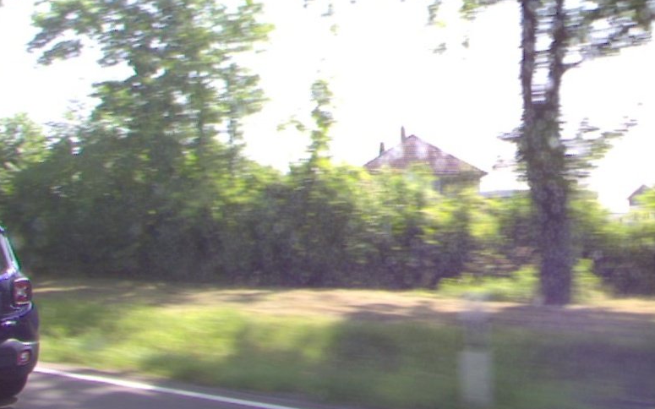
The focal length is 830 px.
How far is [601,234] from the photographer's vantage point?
19385mm

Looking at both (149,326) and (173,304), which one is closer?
(149,326)

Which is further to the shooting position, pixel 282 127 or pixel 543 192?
pixel 282 127

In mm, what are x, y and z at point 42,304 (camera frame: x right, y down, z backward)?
(-2273, 802, -7518)

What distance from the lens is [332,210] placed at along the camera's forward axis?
22.2m

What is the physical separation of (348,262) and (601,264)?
655 centimetres

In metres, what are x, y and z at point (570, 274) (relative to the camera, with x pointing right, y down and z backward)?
(4.64, 1.30, -15.45)

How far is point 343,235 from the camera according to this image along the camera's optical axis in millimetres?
21867

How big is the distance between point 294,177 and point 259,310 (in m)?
8.92

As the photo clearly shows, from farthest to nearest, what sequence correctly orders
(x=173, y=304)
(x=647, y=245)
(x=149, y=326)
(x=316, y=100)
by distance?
(x=316, y=100), (x=647, y=245), (x=173, y=304), (x=149, y=326)

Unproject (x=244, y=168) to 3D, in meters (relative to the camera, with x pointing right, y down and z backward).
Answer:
(-1.88, -0.83, -20.94)

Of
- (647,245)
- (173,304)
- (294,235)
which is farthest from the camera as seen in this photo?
(294,235)

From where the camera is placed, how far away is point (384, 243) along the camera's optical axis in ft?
72.0

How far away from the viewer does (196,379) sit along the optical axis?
8993 mm

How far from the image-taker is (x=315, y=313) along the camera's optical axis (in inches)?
502

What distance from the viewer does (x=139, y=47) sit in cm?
2271

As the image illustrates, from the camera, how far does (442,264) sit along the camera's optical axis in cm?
2051

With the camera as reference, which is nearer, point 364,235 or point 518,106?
point 518,106

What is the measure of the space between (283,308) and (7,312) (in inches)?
274

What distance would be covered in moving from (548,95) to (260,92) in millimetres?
6530

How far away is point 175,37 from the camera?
2113 cm

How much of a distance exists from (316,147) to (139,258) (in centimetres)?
574

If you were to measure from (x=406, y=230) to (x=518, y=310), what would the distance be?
780cm
